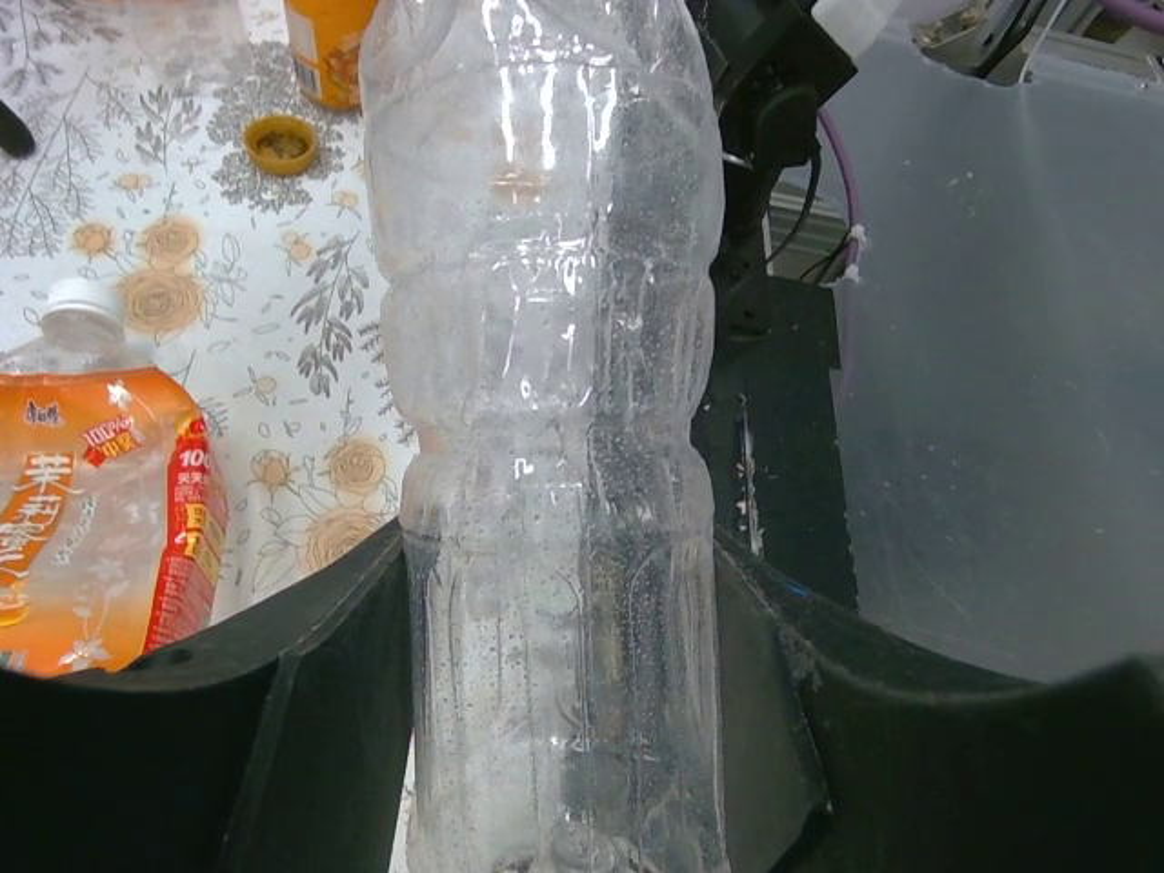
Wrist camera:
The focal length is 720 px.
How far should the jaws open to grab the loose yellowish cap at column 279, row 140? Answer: About 4.0 cm, judging by the image.
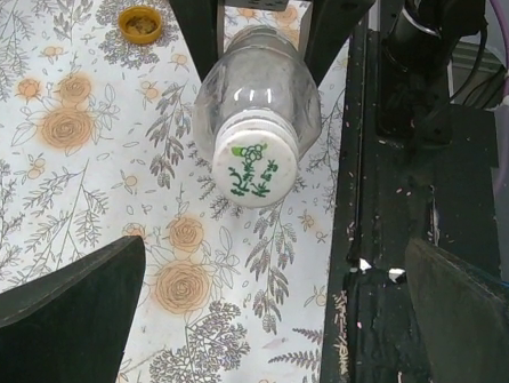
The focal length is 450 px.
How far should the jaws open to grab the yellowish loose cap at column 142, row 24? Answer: About 4.0 cm, judging by the image.
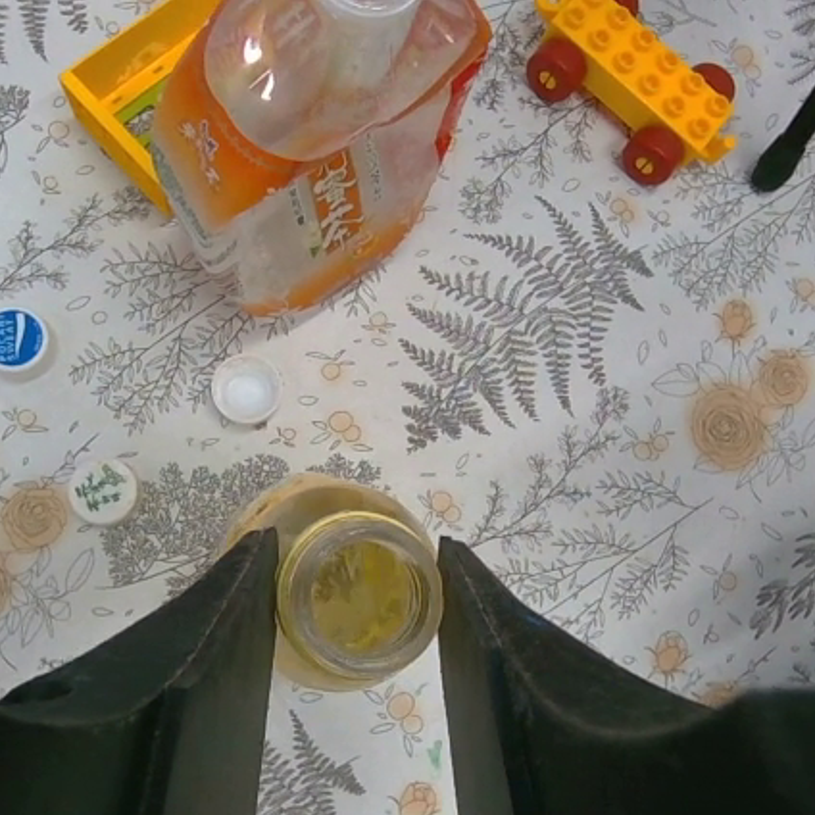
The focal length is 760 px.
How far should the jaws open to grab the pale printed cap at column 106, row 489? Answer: About 3.0 cm, judging by the image.
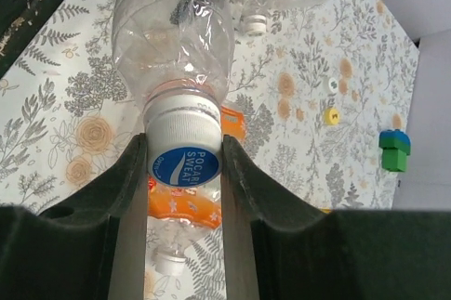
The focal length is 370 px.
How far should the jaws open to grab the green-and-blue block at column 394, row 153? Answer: About 5.4 cm, judging by the image.
